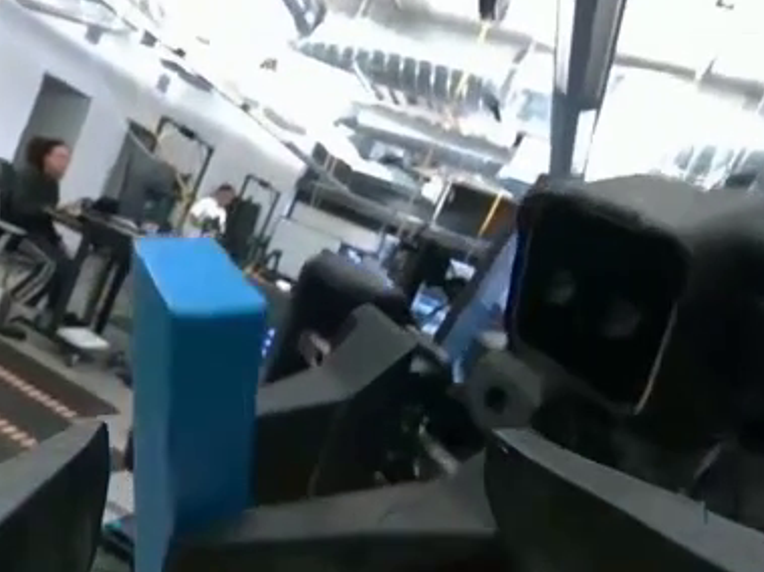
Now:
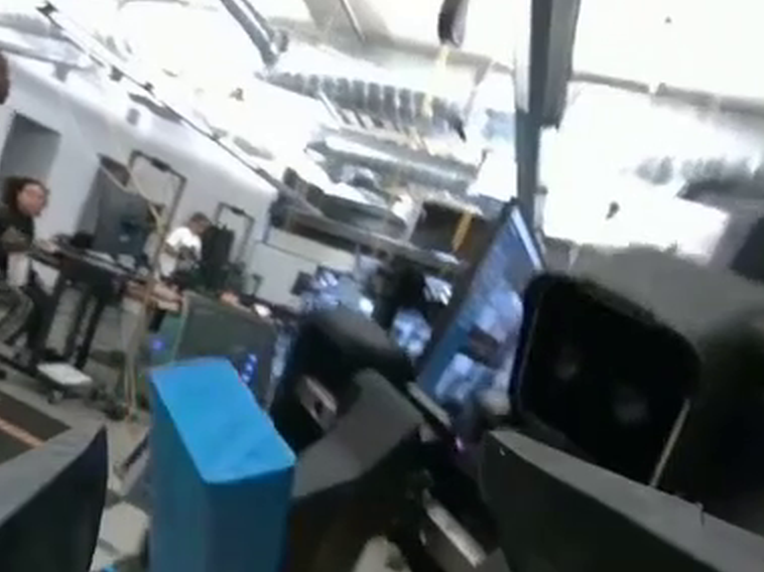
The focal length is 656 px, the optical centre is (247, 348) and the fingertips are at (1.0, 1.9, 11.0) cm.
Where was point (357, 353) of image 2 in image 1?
[355, 293]
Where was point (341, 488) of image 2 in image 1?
[325, 409]
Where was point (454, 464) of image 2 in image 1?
[448, 393]
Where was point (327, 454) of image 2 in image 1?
[313, 378]
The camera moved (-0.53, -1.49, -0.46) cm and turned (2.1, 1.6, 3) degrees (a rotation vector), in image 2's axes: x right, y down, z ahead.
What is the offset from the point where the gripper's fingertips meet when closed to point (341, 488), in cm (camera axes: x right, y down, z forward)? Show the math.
In image 1: (325, 409)
Lens distortion: small
Without the rotation = (325, 409) rotated by (-2.1, -1.6, -3) degrees = (310, 429)
Shift in y = 429 − 488 = -59 px
Pixels from centre = 429 − 348 = 81 px
Depth = (focal length × move down − pixels from centre × move ahead) ÷ shift = (656 × (-1.49) − 81 × (-0.46)) ÷ (-59) = (-977.44 − (-37.26)) ÷ (-59) = -940.18 ÷ (-59) = 15.9 cm
Right of the camera = (x − centre x) × depth ÷ focal length = (341 − 247) × 15.9 ÷ 656 = 2.3 cm
Down from the camera = (y − centre y) × depth ÷ focal length = (488 − 348) × 15.9 ÷ 656 = 3.4 cm
From the fingertips = (right, down, depth) − fingertips = (2.3, 3.4, 15.9) − (1.0, 1.9, 11.0) = (1.3, 1.5, 4.9) cm
Between the fingers? no
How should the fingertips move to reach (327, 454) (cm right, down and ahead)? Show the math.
In image 1: (313, 378)
Lens distortion: small
Without the rotation = (313, 378) rotated by (-2.1, -1.6, -3) degrees = (297, 399)
Shift in y = 399 − 454 = -55 px
Pixels from centre = 399 − 348 = 51 px
Depth = (focal length × move down − pixels from centre × move ahead) ÷ shift = (656 × (-1.49) − 51 × (-0.46)) ÷ (-55) = (-977.44 − (-23.46)) ÷ (-55) = -953.98 ÷ (-55) = 17.3 cm
Right of the camera = (x − centre x) × depth ÷ focal length = (327 − 247) × 17.3 ÷ 656 = 2.1 cm
Down from the camera = (y − centre y) × depth ÷ focal length = (454 − 348) × 17.3 ÷ 656 = 2.8 cm
From the fingertips = (right, down, depth) − fingertips = (2.1, 2.8, 17.3) − (1.0, 1.9, 11.0) = (1.1, 0.9, 6.3) cm
Between the fingers? no
